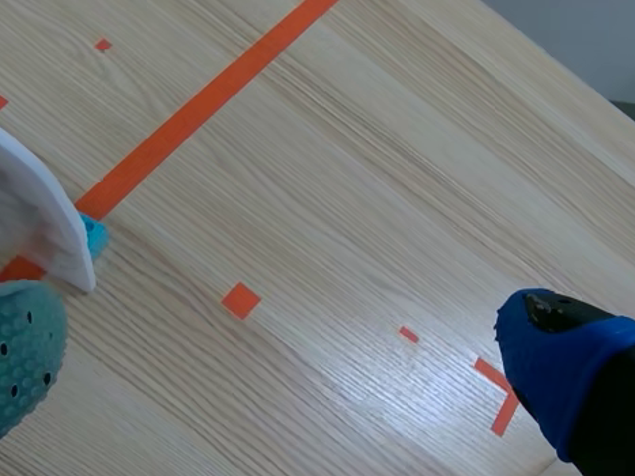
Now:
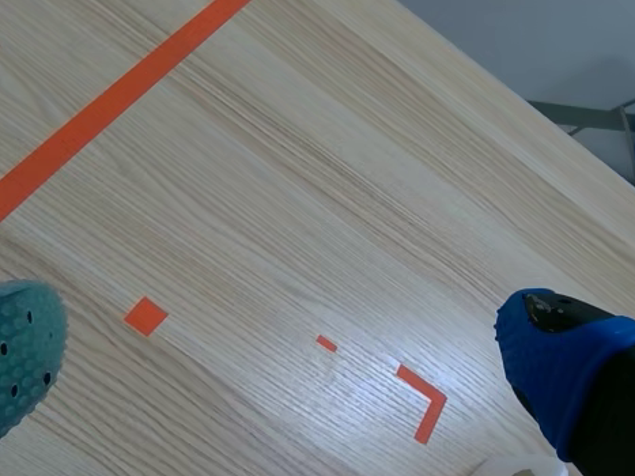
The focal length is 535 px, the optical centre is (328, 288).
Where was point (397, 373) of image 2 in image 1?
[475, 365]
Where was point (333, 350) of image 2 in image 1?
[415, 341]
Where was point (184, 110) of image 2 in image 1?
[276, 106]
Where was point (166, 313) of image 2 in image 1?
[259, 298]
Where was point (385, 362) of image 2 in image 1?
[464, 354]
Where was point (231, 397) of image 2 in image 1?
[319, 380]
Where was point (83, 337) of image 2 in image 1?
[184, 317]
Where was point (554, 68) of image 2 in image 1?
[625, 65]
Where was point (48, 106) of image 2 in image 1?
[154, 102]
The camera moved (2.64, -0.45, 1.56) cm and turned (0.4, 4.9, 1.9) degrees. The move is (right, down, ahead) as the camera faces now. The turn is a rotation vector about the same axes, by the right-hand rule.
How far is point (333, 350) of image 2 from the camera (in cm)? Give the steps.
In image 1: (415, 341)
Lens distortion: small
Without the rotation = (415, 341) rotated by (-0.4, -4.9, -1.9) degrees = (370, 342)
Shift in x = 370 − 333 = 37 px
Pixels from centre = 370 − 328 = 42 px
Depth = (focal length × move right − pixels from centre × move ahead) ÷ shift = (535 × 2.64 − 42 × 1.56) ÷ 37 = (1412.4 − 65.52) ÷ 37 = 1346.88 ÷ 37 = 36.4 cm
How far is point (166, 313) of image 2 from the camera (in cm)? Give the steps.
In image 1: (259, 298)
Lens distortion: small
Without the rotation = (259, 298) rotated by (-0.4, -4.9, -1.9) degrees = (212, 305)
Shift in x = 212 − 166 = 46 px
Pixels from centre = 212 − 328 = -116 px
Depth = (focal length × move right − pixels from centre × move ahead) ÷ shift = (535 × 2.64 − (-116) × 1.56) ÷ 46 = (1412.4 − (-180.96)) ÷ 46 = 1593.36 ÷ 46 = 34.6 cm
